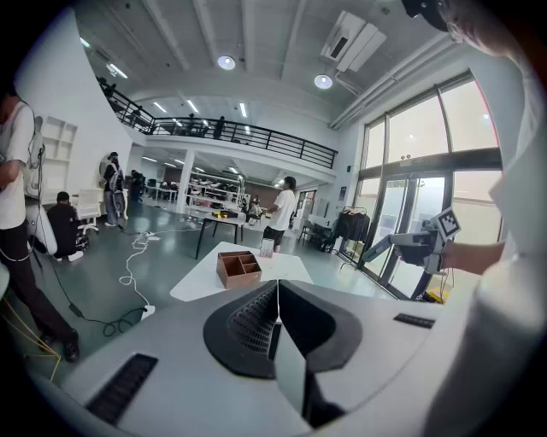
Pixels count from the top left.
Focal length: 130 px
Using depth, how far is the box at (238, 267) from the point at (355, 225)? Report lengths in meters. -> 3.06
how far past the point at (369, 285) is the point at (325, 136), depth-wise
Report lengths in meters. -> 2.33
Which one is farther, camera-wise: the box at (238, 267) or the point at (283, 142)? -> point at (283, 142)
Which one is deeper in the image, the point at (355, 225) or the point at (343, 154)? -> point at (343, 154)
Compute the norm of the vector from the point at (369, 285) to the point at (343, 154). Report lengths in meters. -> 4.34
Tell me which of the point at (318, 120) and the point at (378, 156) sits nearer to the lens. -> point at (378, 156)
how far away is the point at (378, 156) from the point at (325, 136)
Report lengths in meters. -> 2.36
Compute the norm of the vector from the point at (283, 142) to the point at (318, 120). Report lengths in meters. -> 1.94
